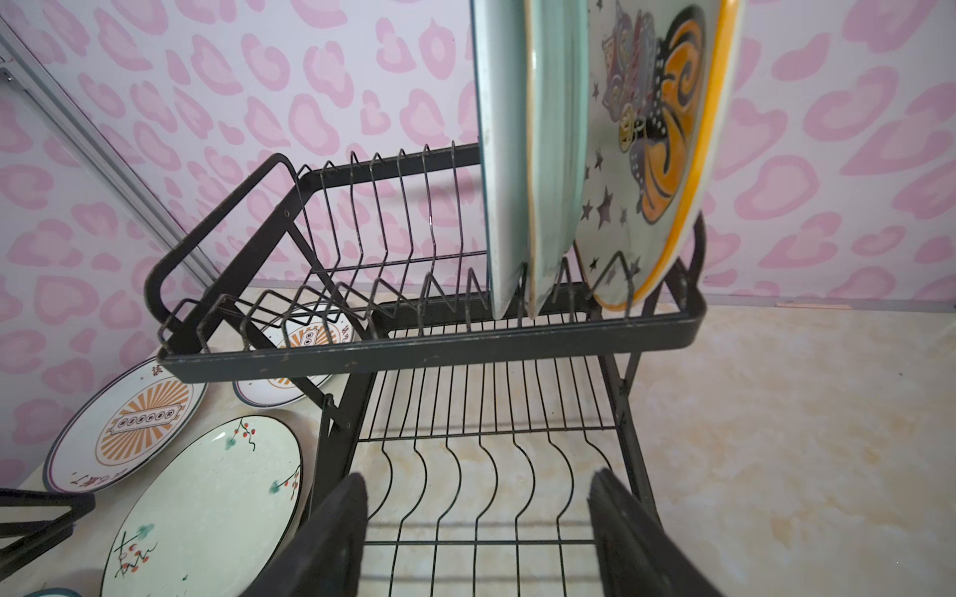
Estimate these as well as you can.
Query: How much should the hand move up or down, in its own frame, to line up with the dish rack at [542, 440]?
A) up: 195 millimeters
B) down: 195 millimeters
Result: B)
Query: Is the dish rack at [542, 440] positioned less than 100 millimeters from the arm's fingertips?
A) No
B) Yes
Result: A)
